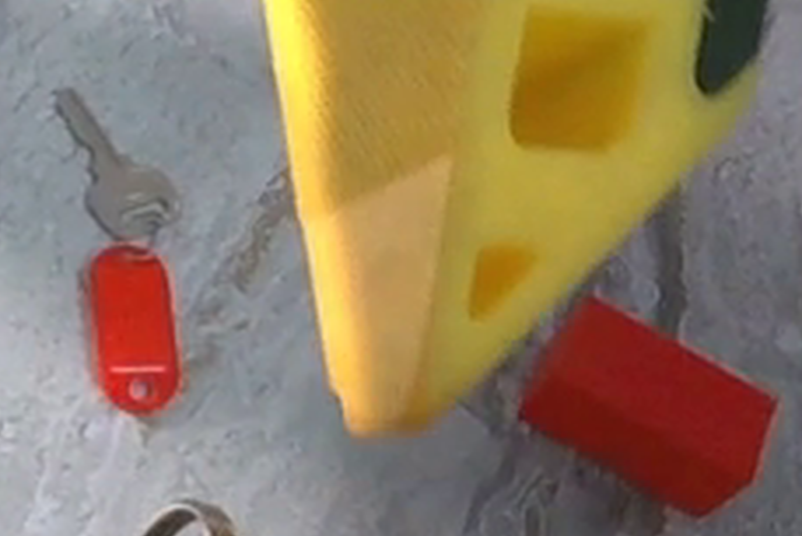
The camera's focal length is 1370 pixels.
<question>Suppose the picture is mirrored left-to-right. Is the chunky red block located at <649, 408> then to the right or left of the red key located at <127, 285>?
(1) right (2) left</question>
<answer>2</answer>
<question>If the arm is centered on the red key located at <127, 285> and needs to be centered on the chunky red block located at <649, 408>, does it move left or right in the camera view?
(1) right (2) left</question>
<answer>1</answer>
